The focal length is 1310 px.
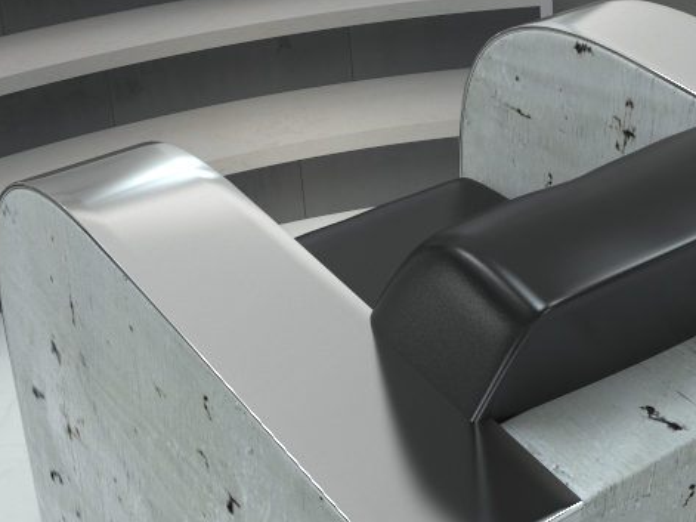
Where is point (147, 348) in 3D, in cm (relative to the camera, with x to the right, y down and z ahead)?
(-17, 7, 111)

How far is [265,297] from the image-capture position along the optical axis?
3.57ft

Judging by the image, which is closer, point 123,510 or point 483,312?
point 483,312

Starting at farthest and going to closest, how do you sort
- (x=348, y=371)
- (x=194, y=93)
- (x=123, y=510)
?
1. (x=194, y=93)
2. (x=123, y=510)
3. (x=348, y=371)

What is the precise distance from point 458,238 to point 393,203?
0.73m

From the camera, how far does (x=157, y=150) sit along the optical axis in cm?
129

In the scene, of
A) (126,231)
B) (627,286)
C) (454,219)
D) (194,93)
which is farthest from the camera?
(194,93)

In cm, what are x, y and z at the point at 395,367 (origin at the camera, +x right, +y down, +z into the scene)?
(4, 8, 103)

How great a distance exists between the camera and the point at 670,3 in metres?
3.12

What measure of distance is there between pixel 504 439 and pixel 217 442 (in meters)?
0.23

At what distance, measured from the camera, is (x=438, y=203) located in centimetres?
167

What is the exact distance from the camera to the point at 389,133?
274cm

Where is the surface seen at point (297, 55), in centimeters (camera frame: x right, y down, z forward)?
(-11, -47, 299)

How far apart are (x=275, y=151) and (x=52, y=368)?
139 centimetres

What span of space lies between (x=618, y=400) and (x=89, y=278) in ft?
1.54

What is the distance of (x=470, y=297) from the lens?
0.94m

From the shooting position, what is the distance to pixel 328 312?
42.4 inches

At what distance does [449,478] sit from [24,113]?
204 cm

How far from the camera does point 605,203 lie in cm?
97

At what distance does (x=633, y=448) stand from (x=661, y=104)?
575 millimetres

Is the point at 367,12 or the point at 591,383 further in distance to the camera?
the point at 367,12

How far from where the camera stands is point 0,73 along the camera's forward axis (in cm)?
275

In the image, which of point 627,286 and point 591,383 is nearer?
point 627,286
